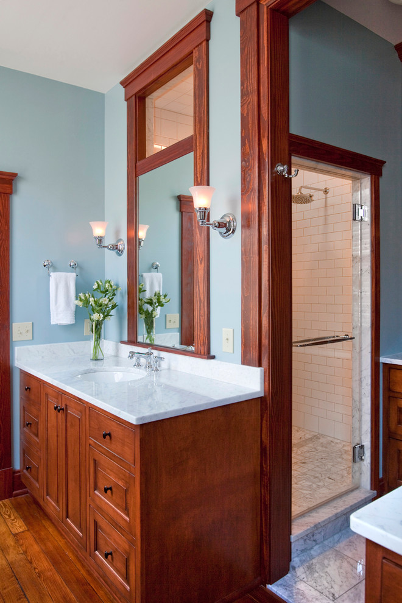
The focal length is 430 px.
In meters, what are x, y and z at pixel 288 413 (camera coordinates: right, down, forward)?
(0.42, 0.54, 2.05)

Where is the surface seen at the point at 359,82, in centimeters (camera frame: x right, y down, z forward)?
(94, -130, 252)

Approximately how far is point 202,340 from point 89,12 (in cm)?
189

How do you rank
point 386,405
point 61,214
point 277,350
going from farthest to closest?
point 61,214 → point 386,405 → point 277,350

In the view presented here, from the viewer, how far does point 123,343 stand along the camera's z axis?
3039 mm

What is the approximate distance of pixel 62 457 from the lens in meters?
2.29

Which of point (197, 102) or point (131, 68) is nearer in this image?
point (197, 102)

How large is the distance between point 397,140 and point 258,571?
105 inches

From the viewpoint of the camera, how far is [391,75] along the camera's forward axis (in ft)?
9.08

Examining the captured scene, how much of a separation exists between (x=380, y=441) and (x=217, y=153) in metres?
1.98

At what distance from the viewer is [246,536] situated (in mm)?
1922

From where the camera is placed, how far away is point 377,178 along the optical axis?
104 inches

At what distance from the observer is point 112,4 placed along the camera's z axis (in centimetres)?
226

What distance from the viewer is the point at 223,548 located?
1.82m

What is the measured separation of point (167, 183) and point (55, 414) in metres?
1.50

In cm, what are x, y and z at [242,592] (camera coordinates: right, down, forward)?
(19, 129, 189)

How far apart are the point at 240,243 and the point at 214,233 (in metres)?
0.21

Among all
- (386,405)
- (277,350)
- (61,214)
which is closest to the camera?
(277,350)

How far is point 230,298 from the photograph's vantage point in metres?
2.14

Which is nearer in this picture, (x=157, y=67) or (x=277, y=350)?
(x=277, y=350)

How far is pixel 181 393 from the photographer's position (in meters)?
1.95

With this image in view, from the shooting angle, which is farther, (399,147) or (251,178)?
(399,147)

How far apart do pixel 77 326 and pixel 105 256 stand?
1.94ft
